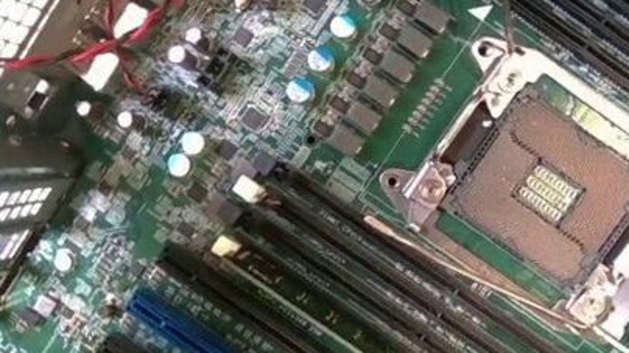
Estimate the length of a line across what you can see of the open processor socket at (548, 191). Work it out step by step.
Physical size ≈ 6.4 cm
Opposite edges: (507, 251), (612, 102)
Size in pixels = √((612 − 507)² + (251 − 102)²) = 182 px
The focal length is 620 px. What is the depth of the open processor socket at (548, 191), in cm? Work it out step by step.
Distance from the camera = focal length × physical size ÷ size in pixels = 620 × 6.4 ÷ 182 = 21.8 cm
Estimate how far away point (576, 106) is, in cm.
21.5
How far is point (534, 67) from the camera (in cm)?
21.3
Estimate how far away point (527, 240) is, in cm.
21.7
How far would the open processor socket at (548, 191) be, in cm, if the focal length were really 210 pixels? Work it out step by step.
Distance from the camera = focal length × physical size ÷ size in pixels = 210 × 6.4 ÷ 182 = 7.4 cm
